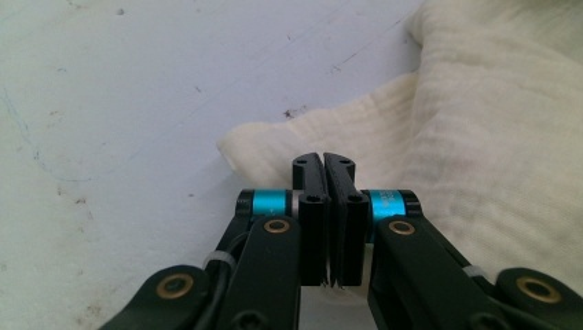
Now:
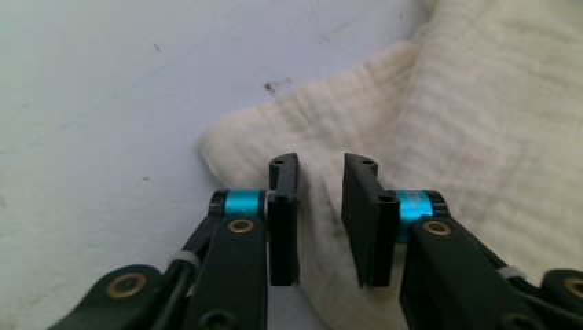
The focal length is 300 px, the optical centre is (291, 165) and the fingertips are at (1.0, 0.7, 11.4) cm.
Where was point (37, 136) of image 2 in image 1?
[112, 166]
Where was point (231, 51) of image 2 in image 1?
[257, 87]
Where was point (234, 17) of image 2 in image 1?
[258, 58]
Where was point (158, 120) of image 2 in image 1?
[200, 147]
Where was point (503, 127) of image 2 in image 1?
[495, 137]
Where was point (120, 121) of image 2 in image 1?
[171, 150]
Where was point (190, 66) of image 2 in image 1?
[224, 102]
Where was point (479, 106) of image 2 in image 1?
[471, 119]
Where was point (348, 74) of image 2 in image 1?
[355, 104]
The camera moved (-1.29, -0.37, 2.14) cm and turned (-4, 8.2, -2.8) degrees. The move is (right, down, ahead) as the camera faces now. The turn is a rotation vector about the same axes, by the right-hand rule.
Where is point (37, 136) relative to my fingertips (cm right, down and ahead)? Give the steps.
Match in image 1: (112, 166)
Lens distortion: small
Without the rotation = (112, 166) rotated by (4, -8.2, 2.8) degrees = (48, 133)
Disparity in x = 48 − 37 = 11 px
Pixels from centre = 48 − 291 = -243 px
Depth = (focal length × move right − pixels from centre × move ahead) / disparity = (300 × (-1.29) − (-243) × 2.14) / 11 = (-387 − (-520.02)) / 11 = 133.02 / 11 = 12.1 cm
Right of the camera ≈ -10.4 cm
Down from the camera ≈ -1.2 cm
From the fingertips = (right, down, depth) − fingertips = (-10.4, -1.2, 12.1) − (1.0, 0.7, 11.4) = (-11.4, -1.9, 0.7) cm
If I closed now, would that point be between the fingertips? no
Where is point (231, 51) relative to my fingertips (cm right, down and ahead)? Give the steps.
Match in image 1: (257, 87)
Lens distortion: small
Without the rotation = (257, 87) rotated by (4, -8.2, 2.8) degrees = (216, 59)
Disparity in x = 216 − 231 = -15 px
Pixels from centre = 216 − 291 = -75 px
Depth = (focal length × move right − pixels from centre × move ahead) / disparity = (300 × (-1.29) − (-75) × 2.14) / (-15) = (-387 − (-160.5)) / (-15) = -226.5 / (-15) = 15.1 cm
Right of the camera = (x − centre x) × depth / focal length = (231 − 291) × 15.1 / 300 = -3.0 cm
Down from the camera = (y − centre y) × depth / focal length = (51 − 165) × 15.1 / 300 = -5.7 cm
From the fingertips = (right, down, depth) − fingertips = (-3.0, -5.7, 15.1) − (1.0, 0.7, 11.4) = (-4.0, -6.4, 3.7) cm
If I closed now, would that point be between the fingertips? no
